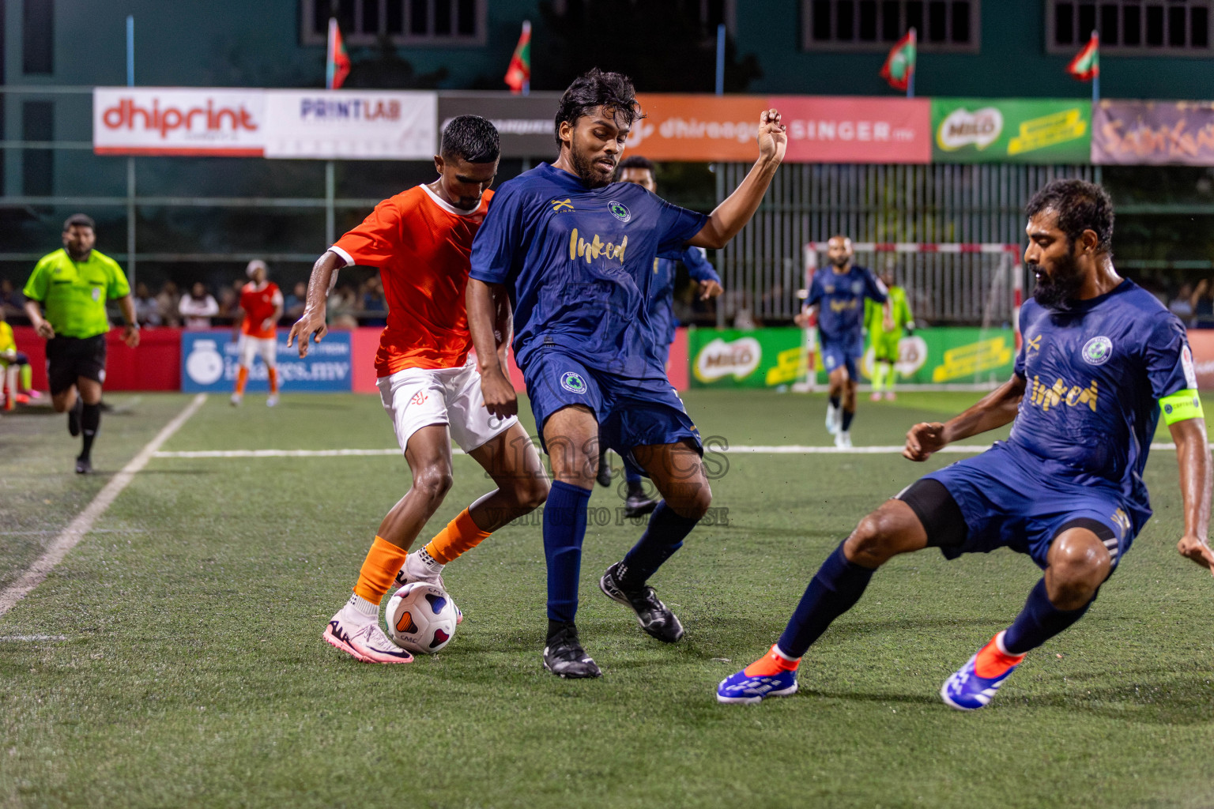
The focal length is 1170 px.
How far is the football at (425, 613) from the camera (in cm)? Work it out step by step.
Opposite edges: (385, 617), (457, 617)
Physical size ≈ 25.2 cm
Apparent size = 457 − 385 = 72 px
Depth = focal length × physical size ÷ apparent size = 1170 × 25.2 ÷ 72 = 409.5 cm
